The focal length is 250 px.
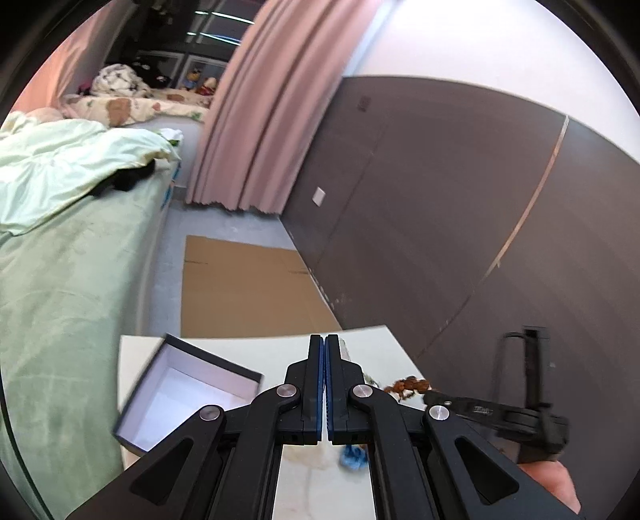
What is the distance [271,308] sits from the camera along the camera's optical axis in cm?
102.8

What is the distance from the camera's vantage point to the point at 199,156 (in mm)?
1187

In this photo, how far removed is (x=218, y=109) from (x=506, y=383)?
5.682 feet

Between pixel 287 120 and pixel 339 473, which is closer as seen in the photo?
pixel 339 473

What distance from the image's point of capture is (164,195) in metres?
0.713

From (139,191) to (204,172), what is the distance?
3.041 feet

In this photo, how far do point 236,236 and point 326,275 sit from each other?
1.907ft

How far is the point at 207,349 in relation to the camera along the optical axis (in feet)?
0.885

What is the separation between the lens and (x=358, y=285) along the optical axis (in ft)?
3.444

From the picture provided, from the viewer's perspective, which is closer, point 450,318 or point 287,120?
point 450,318

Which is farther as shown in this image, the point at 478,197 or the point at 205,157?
the point at 205,157

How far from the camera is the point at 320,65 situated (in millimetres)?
1097

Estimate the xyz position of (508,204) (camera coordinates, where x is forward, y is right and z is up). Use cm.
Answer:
(53.7, 53.9, 21.3)

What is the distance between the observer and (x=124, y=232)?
0.357 meters

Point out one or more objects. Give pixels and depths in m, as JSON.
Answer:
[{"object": "dark wall", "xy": [460, 200], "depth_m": 0.675}, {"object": "table", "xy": [372, 344], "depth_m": 0.405}]

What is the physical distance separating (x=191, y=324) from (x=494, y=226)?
103.5 cm

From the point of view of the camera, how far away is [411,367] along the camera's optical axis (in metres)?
0.393

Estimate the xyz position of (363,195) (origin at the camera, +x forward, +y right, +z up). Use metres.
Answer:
(1.063, 0.191, 0.373)
